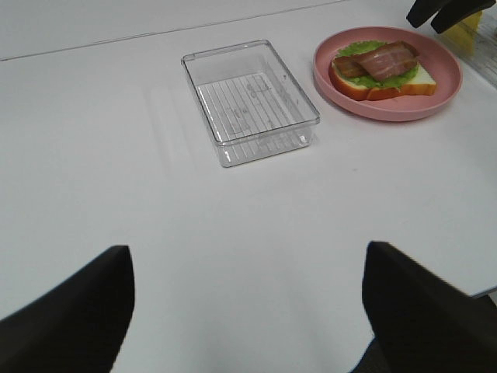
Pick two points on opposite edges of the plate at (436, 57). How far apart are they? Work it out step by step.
Actual size ≈ 20.5 cm
Opposite edges: (314, 65), (461, 82)
Size in pixels = √((461 - 314)² + (82 - 65)²) = 148 px
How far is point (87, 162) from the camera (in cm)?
48.4
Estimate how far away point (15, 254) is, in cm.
40.1
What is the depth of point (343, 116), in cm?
53.6
